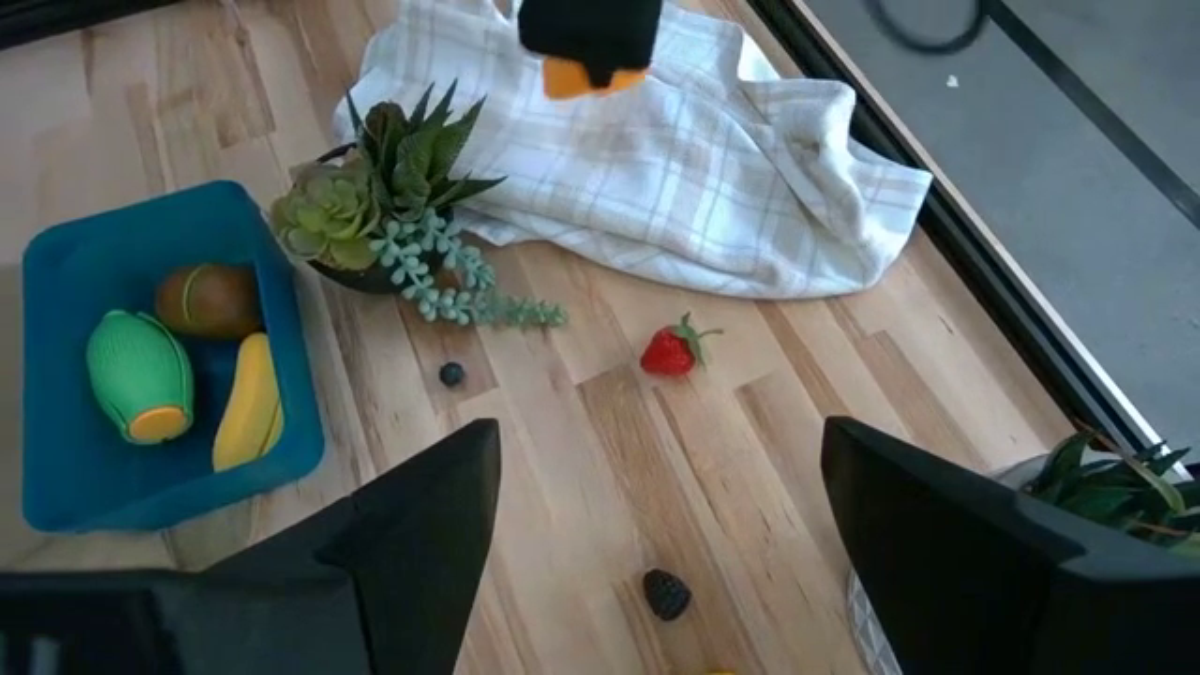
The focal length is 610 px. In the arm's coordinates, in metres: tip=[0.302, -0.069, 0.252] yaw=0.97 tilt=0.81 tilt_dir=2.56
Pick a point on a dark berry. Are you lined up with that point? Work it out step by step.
Dark berry: at (664, 597)
Where the gripper would land if lowered vertically: (642, 572)
Gap right in the picture ≈ 0.012 m
Gap up in the picture ≈ -0.014 m
Picture right, in the arm's axes = (cos(yaw), sin(yaw)) = (cos(0.97), sin(0.97)) = (0.565, 0.825)
Picture up, in the arm's axes = (-sin(yaw), cos(yaw)) = (-0.825, 0.565)
Move = gap right × picture right + gap up × picture up = 0.012 × (0.565, 0.825) + (-0.014) × (-0.825, 0.565) = (0.018, 0.002) m
Target = tip + move = (0.302, -0.069) + (0.018, 0.002) = (0.320, -0.067) m
Length of the move = √(0.018² + 0.002²) = 0.018 m
Lined up (within 0.02 m)? 0.018 < 0.02, so yes
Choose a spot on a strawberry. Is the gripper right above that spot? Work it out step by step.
Strawberry: at (672, 349)
Where the gripper would land if lowered vertically: (642, 572)
Gap right in the picture ≈ 0.020 m
Gap up in the picture ≈ 0.126 m
Picture right, in the arm's axes = (cos(yaw), sin(yaw)) = (cos(0.97), sin(0.97)) = (0.565, 0.825)
Picture up, in the arm's axes = (-sin(yaw), cos(yaw)) = (-0.825, 0.565)
Move = gap right × picture right + gap up × picture up = 0.020 × (0.565, 0.825) + 0.126 × (-0.825, 0.565) = (-0.093, 0.088) m
Target = tip + move = (0.302, -0.069) + (-0.093, 0.088) = (0.209, 0.019) m
Length of the move = √((-0.093)² + 0.088²) = 0.128 m
Lined up (within 0.02 m)? 0.128 ≥ 0.02, so no
